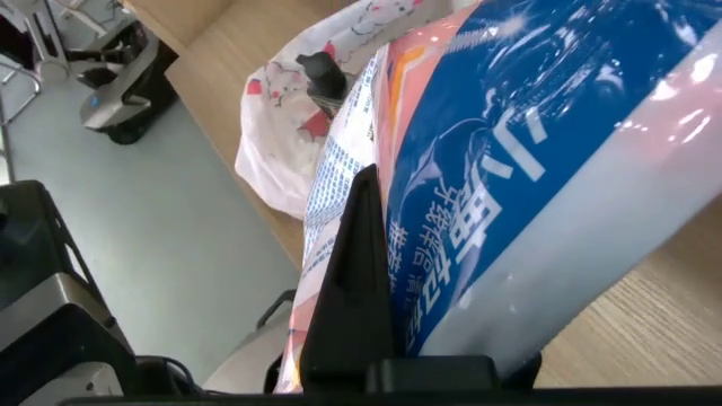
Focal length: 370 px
[request] Range to the packet at (530, 169) in meters? Number only.
[reply] 0.054
[request] How far from the camera would you say the surface at (361, 44) is in meters? Number only.
[reply] 0.434
[request] i need the depth for the surface at (513, 337)
In meters, please. Number only.
[reply] 0.061
